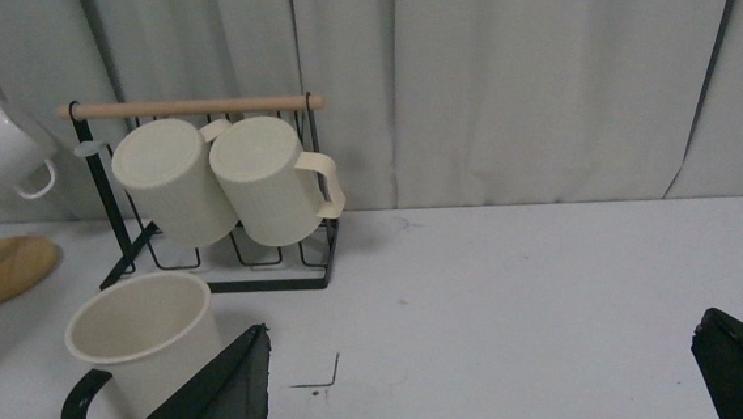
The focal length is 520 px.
Not the length, the width: how wide is the cup at (x=266, y=174)? [inches] A rough figure will do. Say it as you would aloud.

Three inches.

Say which is more distant from the camera: the small white mug at (x=21, y=152) or the cup at (x=266, y=174).

The small white mug.

